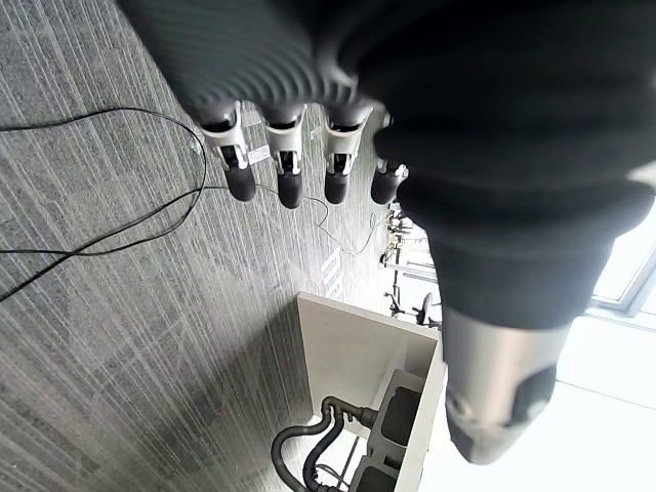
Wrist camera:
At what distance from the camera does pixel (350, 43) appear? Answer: 6cm
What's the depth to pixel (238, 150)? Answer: 14cm
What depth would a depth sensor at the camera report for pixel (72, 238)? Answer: 65cm
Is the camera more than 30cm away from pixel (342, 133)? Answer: no
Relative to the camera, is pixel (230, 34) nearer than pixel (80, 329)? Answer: yes
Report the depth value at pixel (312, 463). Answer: 119cm
